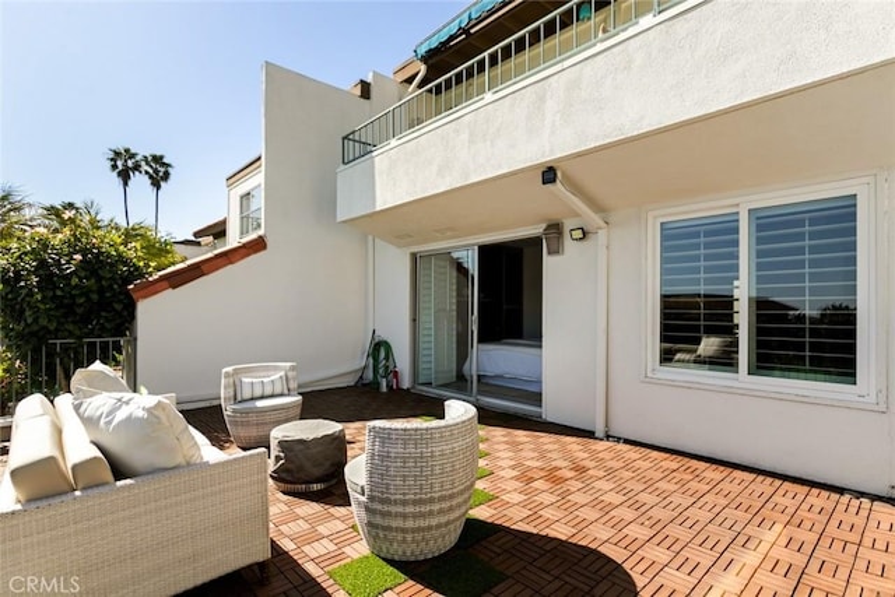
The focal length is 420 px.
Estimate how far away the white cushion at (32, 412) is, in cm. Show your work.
Opposite edges: (11, 430), (58, 420)
Actual size ≈ 33.8 cm
Size in the image = sqrt((58 - 11)^2 + (430 - 420)^2) = 48 px
Distance = focal length * actual size / size in the image = 420 * 33.8 / 48 = 295.7 cm
